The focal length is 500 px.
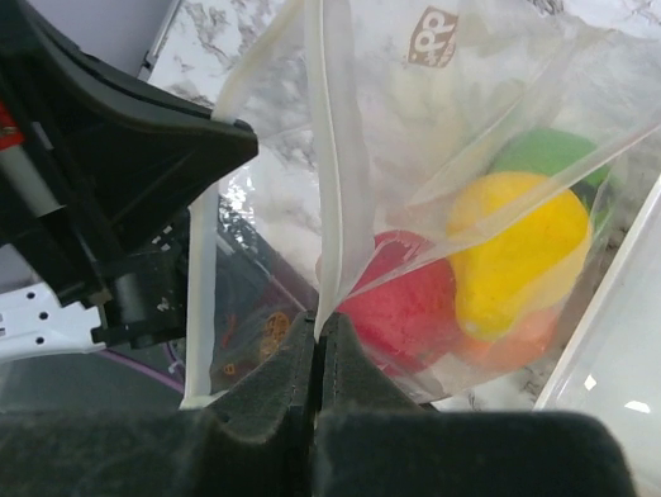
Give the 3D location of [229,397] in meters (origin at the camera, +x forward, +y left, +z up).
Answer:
(0.084, 0.017, -0.025)

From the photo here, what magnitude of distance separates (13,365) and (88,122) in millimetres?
752

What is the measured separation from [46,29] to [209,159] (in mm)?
76

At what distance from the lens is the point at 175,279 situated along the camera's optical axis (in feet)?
1.421

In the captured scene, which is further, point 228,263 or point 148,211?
point 228,263

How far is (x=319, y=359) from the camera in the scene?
104 millimetres

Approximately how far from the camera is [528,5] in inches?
14.15

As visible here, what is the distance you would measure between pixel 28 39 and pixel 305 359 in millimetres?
105

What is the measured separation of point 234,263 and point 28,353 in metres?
0.202

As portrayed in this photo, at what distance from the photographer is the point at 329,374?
93 millimetres

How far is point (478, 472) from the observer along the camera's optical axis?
3.0 centimetres

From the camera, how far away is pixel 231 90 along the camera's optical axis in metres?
0.212

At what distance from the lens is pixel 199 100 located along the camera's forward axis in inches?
21.20

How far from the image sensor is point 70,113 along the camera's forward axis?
150mm

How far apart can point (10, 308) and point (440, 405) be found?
1.113ft

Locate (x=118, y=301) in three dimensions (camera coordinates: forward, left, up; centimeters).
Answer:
(40.1, 17.0, -4.2)

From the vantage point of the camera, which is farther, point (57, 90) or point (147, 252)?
point (147, 252)

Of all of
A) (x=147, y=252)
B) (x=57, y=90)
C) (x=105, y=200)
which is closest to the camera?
(x=57, y=90)

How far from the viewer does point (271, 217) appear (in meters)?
0.493

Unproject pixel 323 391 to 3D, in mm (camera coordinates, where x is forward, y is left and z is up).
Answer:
(87, 1, -25)

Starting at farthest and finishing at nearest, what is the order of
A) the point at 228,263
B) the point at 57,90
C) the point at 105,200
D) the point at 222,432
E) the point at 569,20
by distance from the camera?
the point at 228,263 > the point at 569,20 > the point at 105,200 > the point at 57,90 > the point at 222,432

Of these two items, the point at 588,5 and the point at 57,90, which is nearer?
the point at 57,90

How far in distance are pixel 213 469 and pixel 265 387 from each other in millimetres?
50
